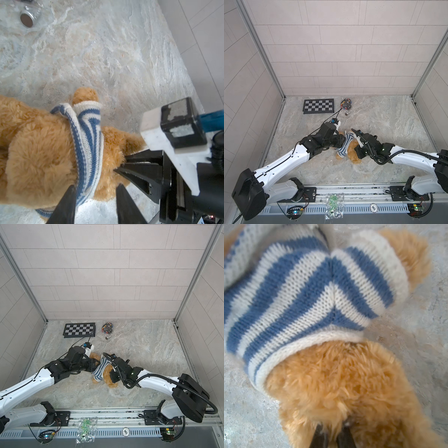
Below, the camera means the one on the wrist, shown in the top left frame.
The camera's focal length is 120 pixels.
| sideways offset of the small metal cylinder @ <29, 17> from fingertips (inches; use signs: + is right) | -5 |
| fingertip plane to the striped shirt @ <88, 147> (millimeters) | 63 |
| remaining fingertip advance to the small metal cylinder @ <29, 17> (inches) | 10 |
